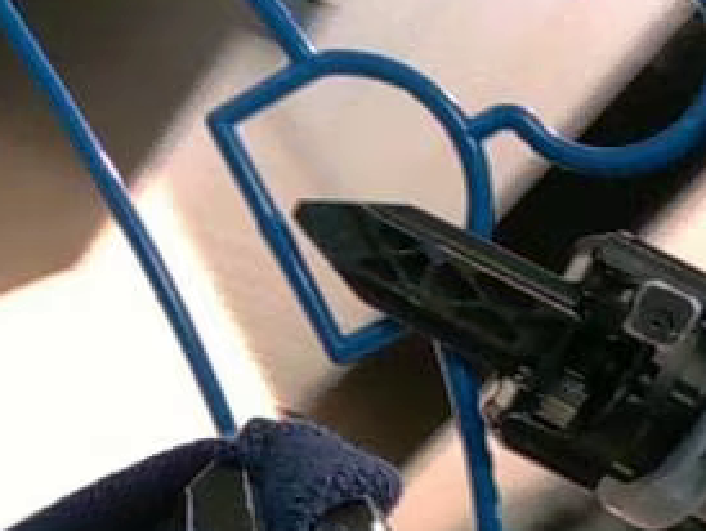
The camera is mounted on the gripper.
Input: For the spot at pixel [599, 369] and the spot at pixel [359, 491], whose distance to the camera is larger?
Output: Probably the spot at pixel [599, 369].
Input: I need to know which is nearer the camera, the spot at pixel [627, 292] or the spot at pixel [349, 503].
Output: Pretty sure it's the spot at pixel [349, 503].
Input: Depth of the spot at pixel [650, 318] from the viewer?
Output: It's roughly 9.4 inches from the lens.
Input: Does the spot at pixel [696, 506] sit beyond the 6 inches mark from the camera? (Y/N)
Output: Y
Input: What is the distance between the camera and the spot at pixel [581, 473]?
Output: Maybe 9.9 inches.
